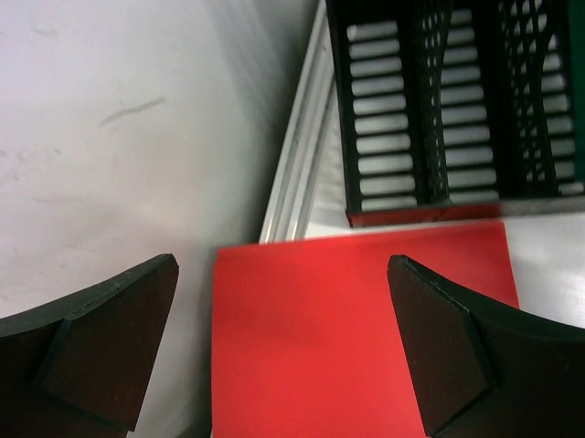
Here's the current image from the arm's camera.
Operator: Quick check: how far is the red folder seen at <356, 329> from the point at <390, 95>? (in cm) Tell me briefly.
Robot: About 26.2 centimetres.
Operator: Farther one, the point at <24, 299> or the point at <100, 234>? Tell me briefly.
Robot: The point at <100, 234> is farther.
Operator: Roughly how far is the point at <24, 299> from the rack seen at <438, 110> in the actual scene? (in cm) Tell me briefly.
Robot: I'd say 34.2 centimetres.
Operator: What's the distance from my viewpoint to the red folder seen at <356, 329>? (in cm) Tell me briefly.
Robot: The depth is 36.7 centimetres.
Operator: Depth order question: does the rack seen at <438, 110> come after the point at <17, 249> going away from the camera?
Robot: Yes.
Operator: quick check: the point at <167, 45> or the point at <390, 95> closer to cam? Tell me briefly.
Robot: the point at <167, 45>
Operator: Given 20 centimetres, is the point at <158, 293> nearer the camera than that?
Robot: Yes.
